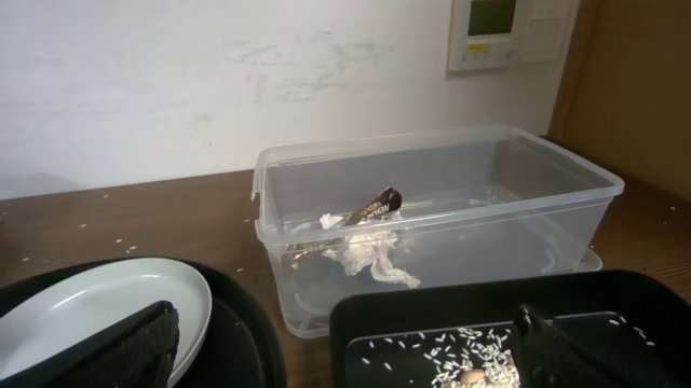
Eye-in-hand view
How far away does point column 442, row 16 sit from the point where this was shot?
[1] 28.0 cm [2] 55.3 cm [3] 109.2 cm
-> 2
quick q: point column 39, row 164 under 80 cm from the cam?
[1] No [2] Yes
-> 2
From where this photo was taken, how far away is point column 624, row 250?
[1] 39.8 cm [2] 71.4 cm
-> 1
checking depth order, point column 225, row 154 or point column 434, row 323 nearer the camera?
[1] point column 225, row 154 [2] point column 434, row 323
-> 2
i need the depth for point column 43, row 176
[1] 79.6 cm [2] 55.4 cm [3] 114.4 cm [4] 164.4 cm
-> 2
